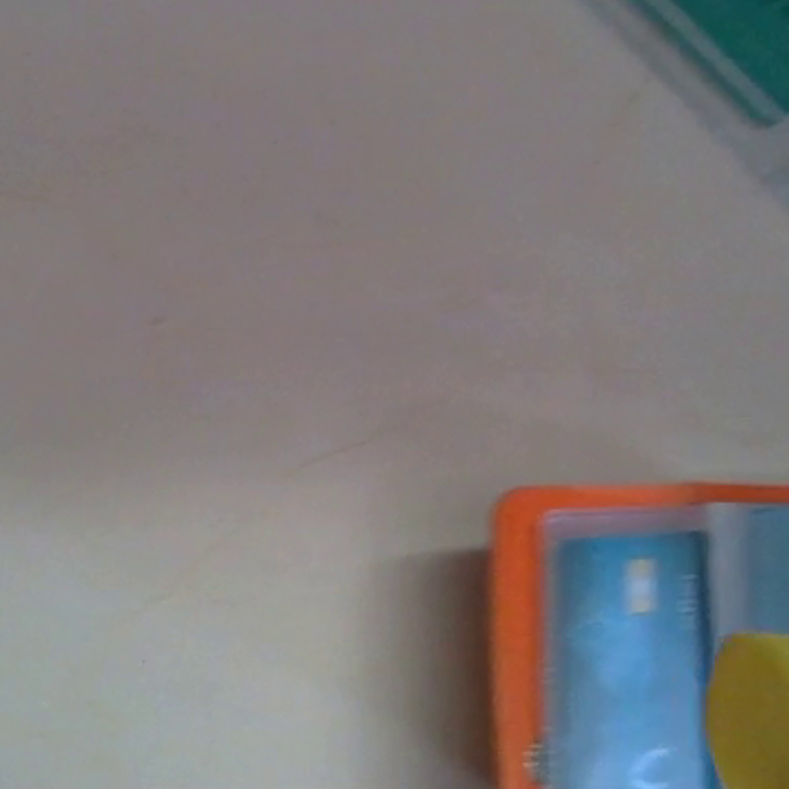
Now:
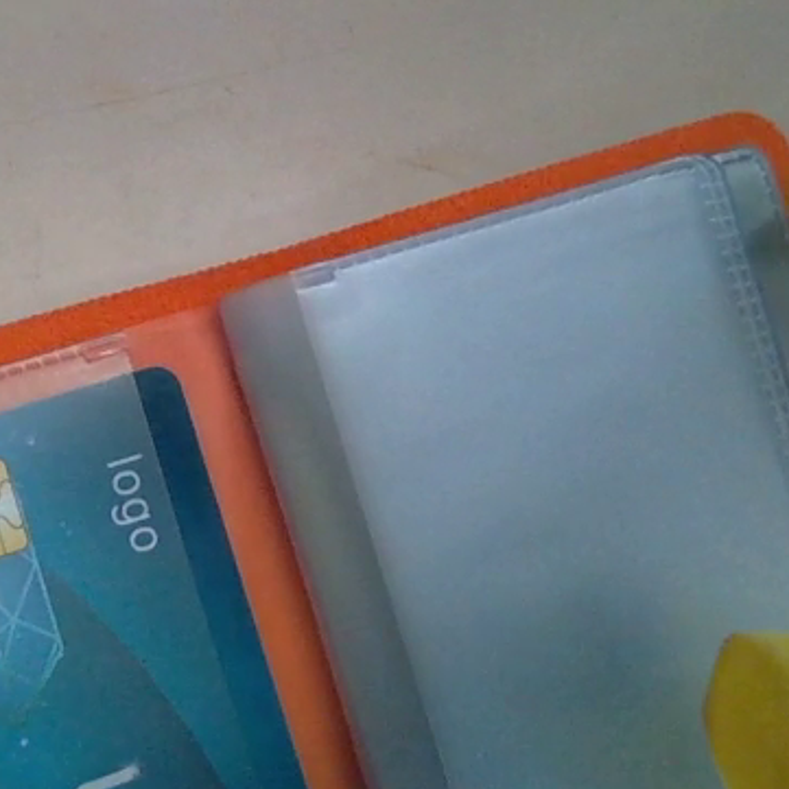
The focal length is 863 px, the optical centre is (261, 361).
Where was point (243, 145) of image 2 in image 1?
[652, 411]
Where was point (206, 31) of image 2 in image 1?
[647, 345]
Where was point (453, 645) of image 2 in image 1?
hidden
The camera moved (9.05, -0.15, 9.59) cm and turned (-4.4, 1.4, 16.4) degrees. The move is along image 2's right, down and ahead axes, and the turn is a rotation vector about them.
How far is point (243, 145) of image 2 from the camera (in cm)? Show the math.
Match in image 1: (652, 411)
Lens distortion: small
With the camera's turn undone = (652, 411) rotated by (4.4, -1.4, -16.4) degrees = (617, 237)
Shift in x = 617 − 243 = 374 px
Pixels from centre = 617 − 261 = 356 px
Depth = (focal length × move right − pixels from centre × move ahead) / shift = (863 × 9.05 − 356 × 9.59) / 374 = (7810.15 − 3414.04) / 374 = 4396.11 / 374 = 11.8 cm
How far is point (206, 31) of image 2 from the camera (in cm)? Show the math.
Match in image 1: (647, 345)
Lens distortion: small
With the camera's turn undone = (647, 345) rotated by (4.4, -1.4, -16.4) degrees = (596, 174)
Shift in x = 596 − 206 = 390 px
Pixels from centre = 596 − 261 = 335 px
Depth = (focal length × move right − pixels from centre × move ahead) / shift = (863 × 9.05 − 335 × 9.59) / 390 = (7810.15 − 3212.65) / 390 = 4597.5 / 390 = 11.8 cm
